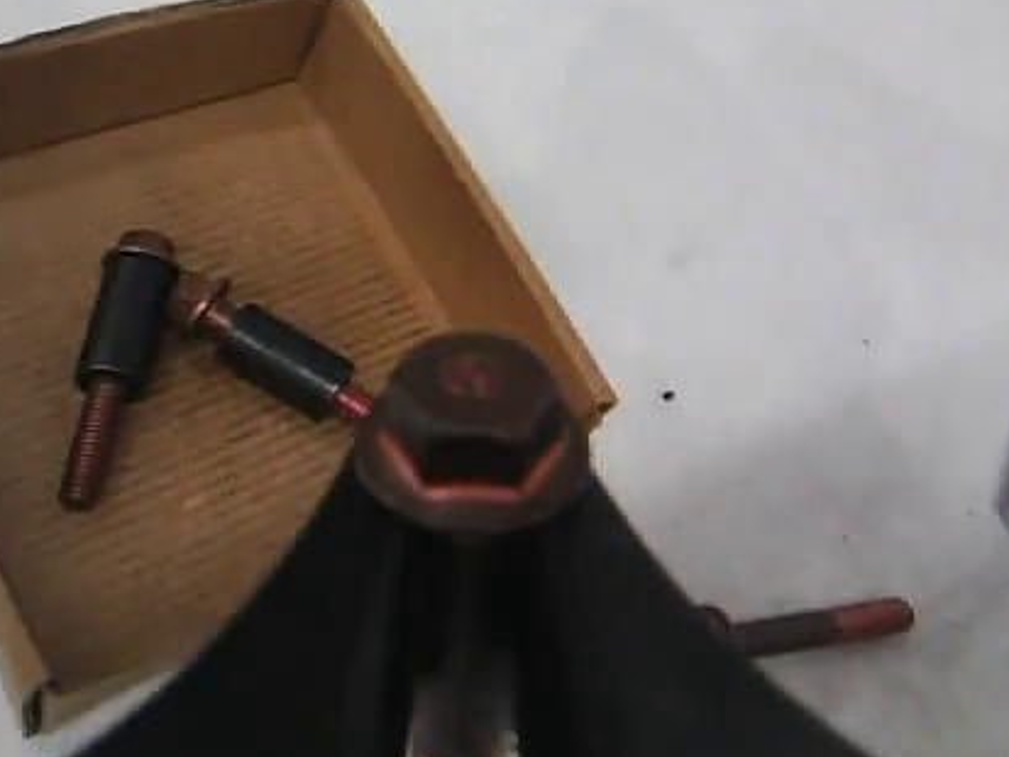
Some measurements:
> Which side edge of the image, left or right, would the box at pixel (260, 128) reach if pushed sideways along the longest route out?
Right
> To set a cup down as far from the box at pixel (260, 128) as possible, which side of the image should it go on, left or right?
Right
